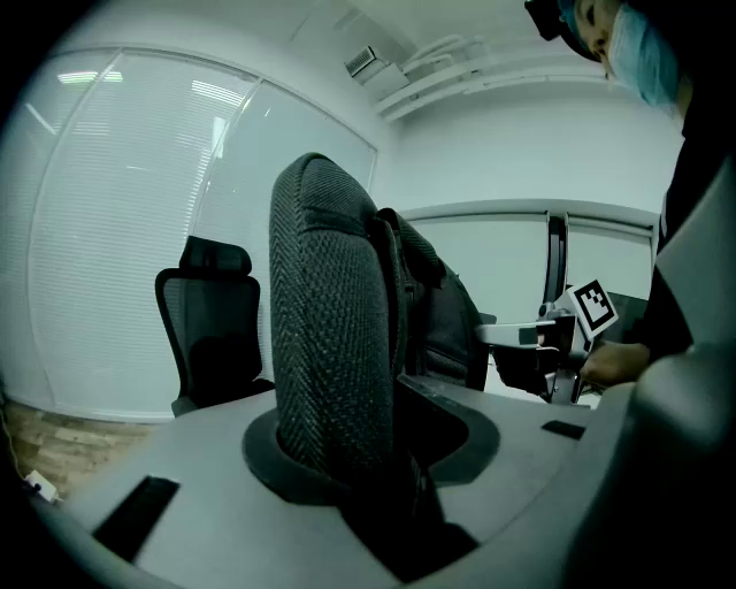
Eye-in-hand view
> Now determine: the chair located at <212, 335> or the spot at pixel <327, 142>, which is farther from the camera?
the spot at pixel <327, 142>
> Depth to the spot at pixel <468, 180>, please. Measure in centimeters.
115.5 centimeters
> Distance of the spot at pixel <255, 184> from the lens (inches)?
34.1 inches
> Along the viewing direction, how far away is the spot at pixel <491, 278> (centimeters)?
116.8 centimeters
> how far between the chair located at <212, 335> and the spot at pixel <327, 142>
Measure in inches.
61.8 inches
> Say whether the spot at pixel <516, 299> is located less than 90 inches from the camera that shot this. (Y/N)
Y
